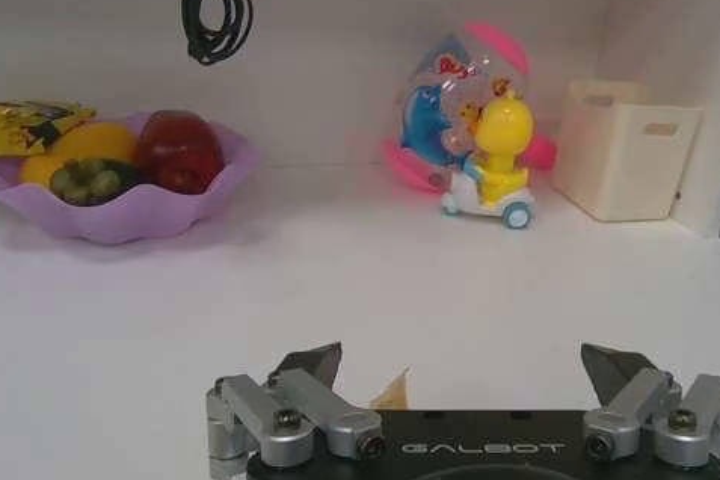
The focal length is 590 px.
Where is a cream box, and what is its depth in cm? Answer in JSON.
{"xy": [628, 148], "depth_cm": 56.4}
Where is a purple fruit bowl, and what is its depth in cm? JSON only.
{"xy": [110, 181], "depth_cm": 43.6}
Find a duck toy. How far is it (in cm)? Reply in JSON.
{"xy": [504, 133], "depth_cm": 52.9}
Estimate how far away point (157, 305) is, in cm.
39.0
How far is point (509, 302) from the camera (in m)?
0.441
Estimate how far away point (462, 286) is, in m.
0.455
